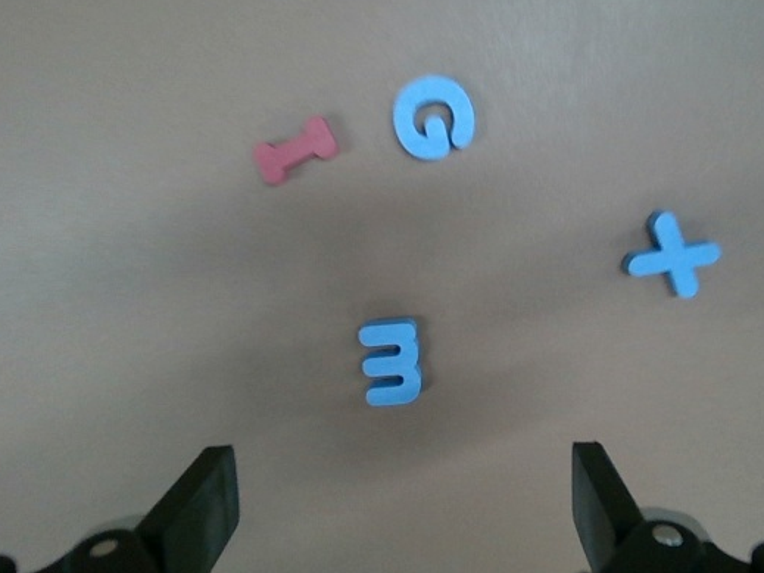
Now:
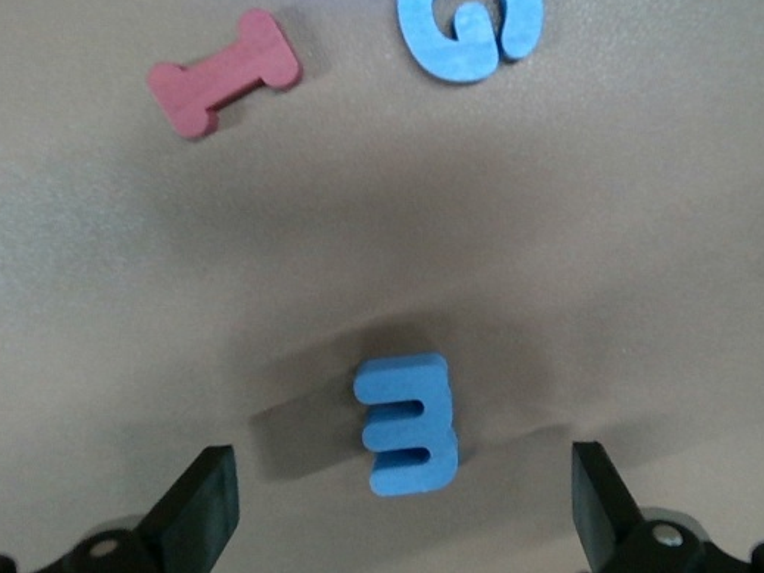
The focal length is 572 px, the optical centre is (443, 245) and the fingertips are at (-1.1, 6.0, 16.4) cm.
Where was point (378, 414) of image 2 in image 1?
[373, 353]
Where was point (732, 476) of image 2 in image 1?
[594, 401]
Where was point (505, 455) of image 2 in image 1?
[450, 385]
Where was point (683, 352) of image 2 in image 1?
[560, 322]
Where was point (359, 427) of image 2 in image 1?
[361, 361]
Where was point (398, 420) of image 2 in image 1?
[385, 357]
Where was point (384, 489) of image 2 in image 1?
[374, 402]
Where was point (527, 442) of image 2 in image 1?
[464, 376]
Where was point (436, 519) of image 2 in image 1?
[406, 425]
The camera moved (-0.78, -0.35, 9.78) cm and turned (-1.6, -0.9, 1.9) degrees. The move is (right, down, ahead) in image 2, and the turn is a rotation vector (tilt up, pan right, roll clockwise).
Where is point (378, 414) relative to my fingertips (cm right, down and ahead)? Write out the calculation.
Same point in image 1: (373, 353)
Lens distortion: small
Corrected for the turn = (373, 353) rotated by (1.6, 0.9, -1.9) degrees = (386, 338)
Shift in y = 338 - 414 = -76 px
Pixels from centre = 338 - 245 = 93 px
Depth = (focal length * move down - pixels from centre * move ahead) / shift = (572 * (-0.35) - 93 * 9.78) / (-76) = (-200.2 - 909.54) / (-76) = -1109.74 / (-76) = 14.6 cm
Right of the camera = (x - centre x) * depth / focal length = (378 - 443) * 14.6 / 572 = -1.7 cm
Down from the camera = (y - centre y) * depth / focal length = (414 - 245) * 14.6 / 572 = 4.3 cm
Offset = (right, down, depth) - fingertips = (-1.7, 4.3, 14.6) - (-1.1, 6.0, 16.4) = (-0.6, -1.7, -1.8) cm
Between the fingers? no
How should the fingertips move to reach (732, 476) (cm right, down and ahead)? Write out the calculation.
Same point in image 1: (594, 401)
Lens distortion: small
Corrected for the turn = (594, 401) rotated by (1.6, 0.9, -1.9) degrees = (607, 379)
Shift in x = 607 - 732 = -125 px
Pixels from centre = 607 - 443 = 164 px
Depth = (focal length * move right - pixels from centre * move ahead) / shift = (572 * (-0.78) - 164 * 9.78) / (-125) = (-446.16 - 1603.92) / (-125) = -2050.08 / (-125) = 16.4 cm
Right of the camera = (x - centre x) * depth / focal length = (732 - 443) * 16.4 / 572 = 8.3 cm
Down from the camera = (y - centre y) * depth / focal length = (476 - 245) * 16.4 / 572 = 6.6 cm
Offset = (right, down, depth) - fingertips = (8.3, 6.6, 16.4) - (-1.1, 6.0, 16.4) = (9.4, 0.6, 0.0) cm
Between the fingers? no
